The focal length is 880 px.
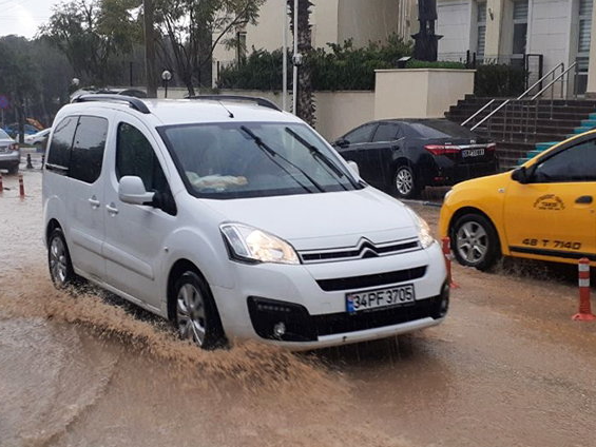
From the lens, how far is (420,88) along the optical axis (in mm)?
23671

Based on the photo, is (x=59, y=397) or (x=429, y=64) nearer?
(x=59, y=397)

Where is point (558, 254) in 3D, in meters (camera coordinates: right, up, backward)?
(2.55, -0.30, -8.73)

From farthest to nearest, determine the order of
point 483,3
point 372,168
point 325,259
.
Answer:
point 483,3, point 372,168, point 325,259

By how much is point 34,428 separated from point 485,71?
70.6ft

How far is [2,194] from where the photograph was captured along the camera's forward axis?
66.7 feet

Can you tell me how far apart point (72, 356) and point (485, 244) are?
15.3 feet

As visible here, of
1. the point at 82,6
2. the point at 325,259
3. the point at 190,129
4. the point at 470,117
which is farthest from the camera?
the point at 82,6

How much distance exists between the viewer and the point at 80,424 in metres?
5.52

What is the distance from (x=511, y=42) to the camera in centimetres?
2798

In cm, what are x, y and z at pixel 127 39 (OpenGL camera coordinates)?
(-650, 700, -3344)

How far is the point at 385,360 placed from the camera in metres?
6.36

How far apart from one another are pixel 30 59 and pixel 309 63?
138 feet

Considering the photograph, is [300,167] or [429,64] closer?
[300,167]

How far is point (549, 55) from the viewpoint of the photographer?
88.3 feet

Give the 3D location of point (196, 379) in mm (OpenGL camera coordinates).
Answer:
(-681, -1046, -5950)

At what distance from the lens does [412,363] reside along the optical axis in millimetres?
6340

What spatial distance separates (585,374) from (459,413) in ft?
4.00

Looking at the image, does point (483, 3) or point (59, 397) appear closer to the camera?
point (59, 397)

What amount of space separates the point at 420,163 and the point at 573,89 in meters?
11.9

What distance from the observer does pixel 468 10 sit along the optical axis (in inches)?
1141

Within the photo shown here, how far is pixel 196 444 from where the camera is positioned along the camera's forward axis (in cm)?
504

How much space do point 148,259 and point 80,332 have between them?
1426 millimetres
